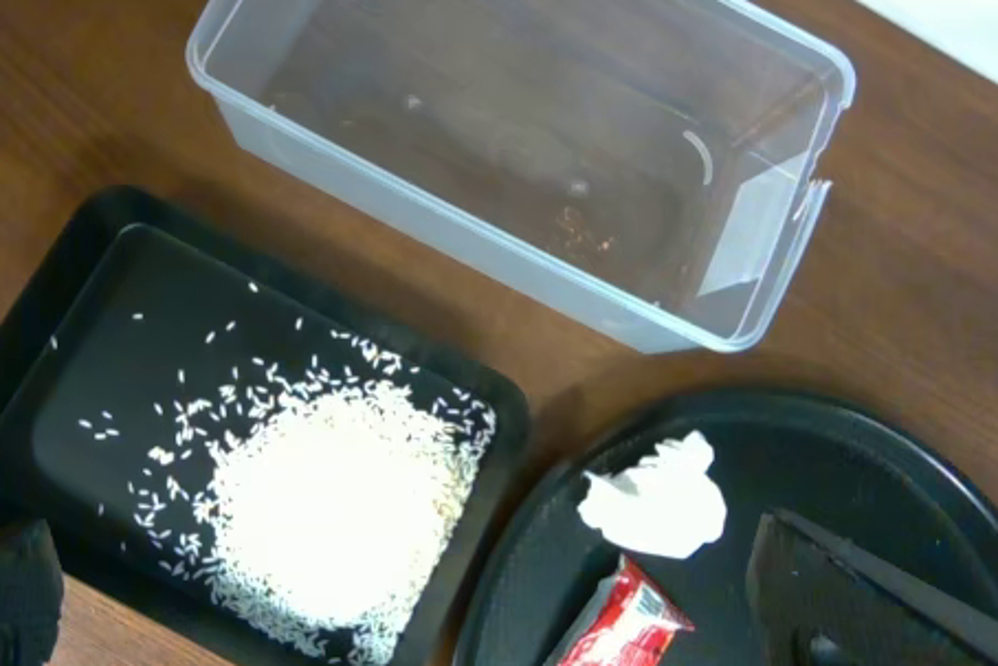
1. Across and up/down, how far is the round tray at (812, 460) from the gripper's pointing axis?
244 mm right; 205 mm down
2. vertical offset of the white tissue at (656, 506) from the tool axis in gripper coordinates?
194 mm down
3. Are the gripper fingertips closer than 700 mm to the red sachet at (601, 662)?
Yep
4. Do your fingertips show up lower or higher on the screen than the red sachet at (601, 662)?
Higher
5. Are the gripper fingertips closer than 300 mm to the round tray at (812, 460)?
Nope
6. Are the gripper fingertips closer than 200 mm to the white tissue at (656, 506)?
Nope
